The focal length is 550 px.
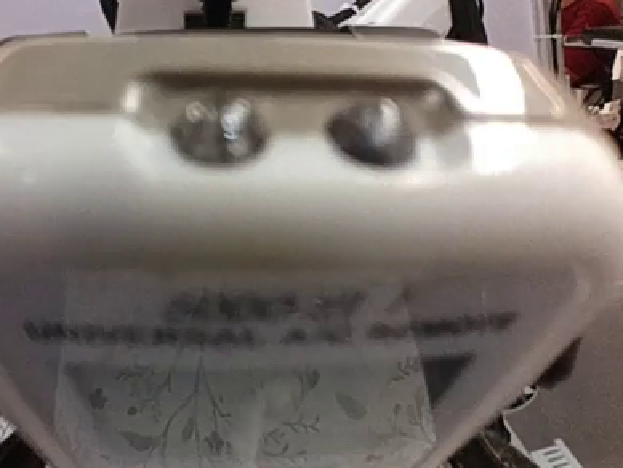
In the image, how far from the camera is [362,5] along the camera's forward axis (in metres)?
0.372

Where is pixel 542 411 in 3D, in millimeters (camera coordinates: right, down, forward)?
(255, 196, 549)

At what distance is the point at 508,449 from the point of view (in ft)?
0.291

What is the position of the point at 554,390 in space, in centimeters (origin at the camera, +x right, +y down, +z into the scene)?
(28.2, 18.2, 57.6)

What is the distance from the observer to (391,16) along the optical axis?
342 mm

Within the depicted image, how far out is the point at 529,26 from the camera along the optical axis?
71.3 cm

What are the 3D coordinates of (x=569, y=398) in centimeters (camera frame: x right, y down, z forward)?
(29.2, 18.7, 55.6)

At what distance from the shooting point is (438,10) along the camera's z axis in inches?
15.34

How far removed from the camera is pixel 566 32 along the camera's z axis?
66.7cm

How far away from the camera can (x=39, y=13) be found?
614 mm

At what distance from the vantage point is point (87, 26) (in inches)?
24.73

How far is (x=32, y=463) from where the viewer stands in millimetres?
86
